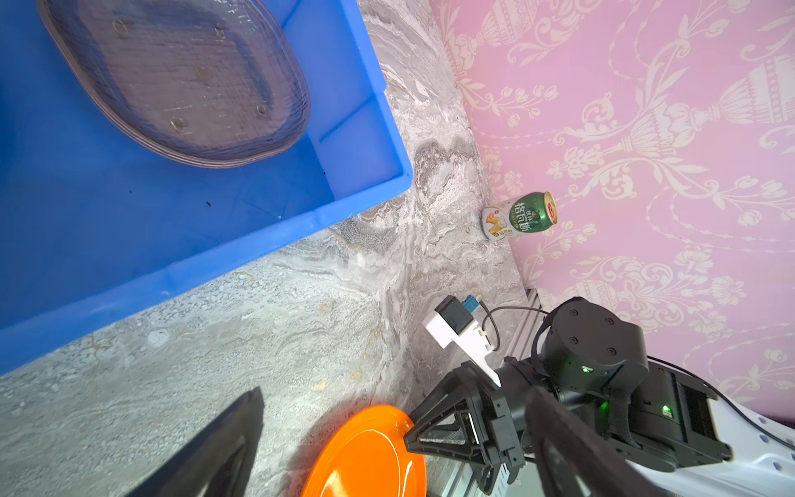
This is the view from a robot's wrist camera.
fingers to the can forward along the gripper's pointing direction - 378 millimetres
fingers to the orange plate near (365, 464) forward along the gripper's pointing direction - 87 millimetres
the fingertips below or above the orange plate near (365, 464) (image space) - above
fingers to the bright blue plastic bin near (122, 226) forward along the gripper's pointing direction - 99 millimetres
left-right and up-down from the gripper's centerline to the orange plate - 26 millimetres left / 205 millimetres down
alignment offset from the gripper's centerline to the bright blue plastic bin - 166 millimetres left / 20 millimetres up
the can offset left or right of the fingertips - 214 millimetres right
